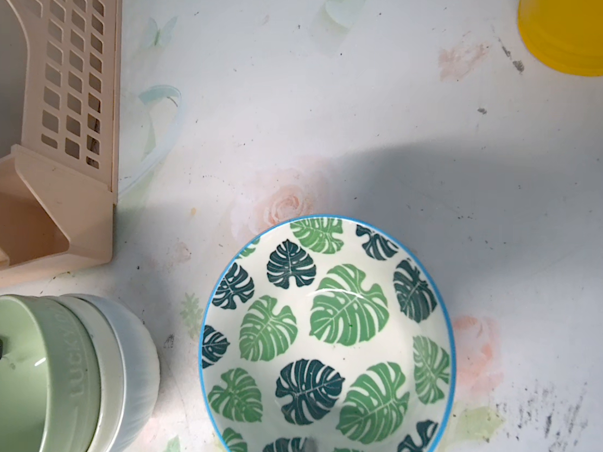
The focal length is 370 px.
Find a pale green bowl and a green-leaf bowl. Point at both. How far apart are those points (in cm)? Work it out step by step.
Pale green bowl: at (30, 402), depth: about 26.7 cm
Green-leaf bowl: at (327, 348), depth: about 22.1 cm
Offset across the image: about 21.6 cm
Depth offset = 26.7 - 22.1 = 4.6 cm
Total distance = sqrt(offset across the image^2 + depth offset^2) = sqrt(21.6^2 + 4.6^2) = 22.1 cm
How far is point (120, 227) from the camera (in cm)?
35.5
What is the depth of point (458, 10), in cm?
25.8
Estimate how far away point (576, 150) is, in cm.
21.6
